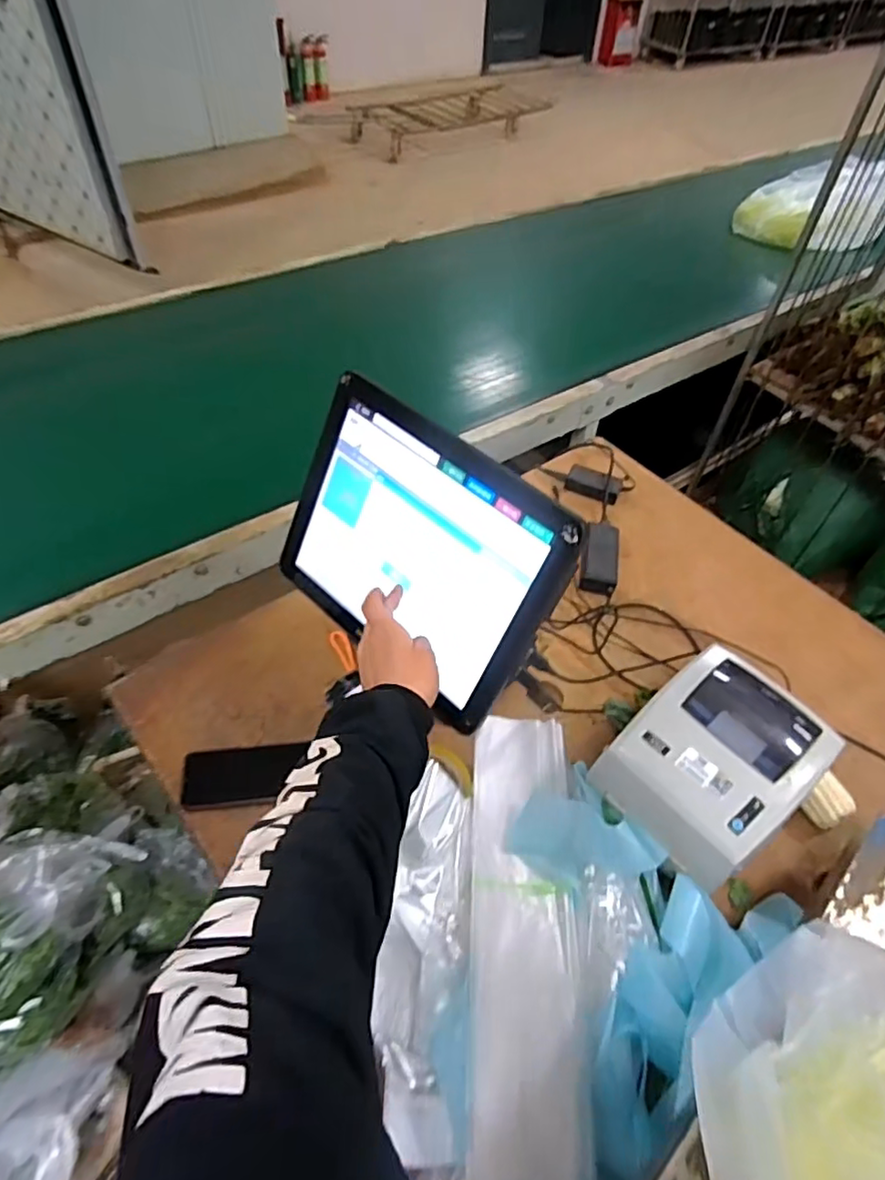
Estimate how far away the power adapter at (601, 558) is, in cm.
106.3
